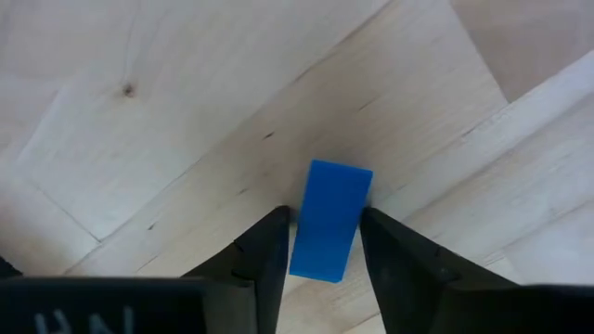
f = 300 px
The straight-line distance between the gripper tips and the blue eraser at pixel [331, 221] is 12 mm.
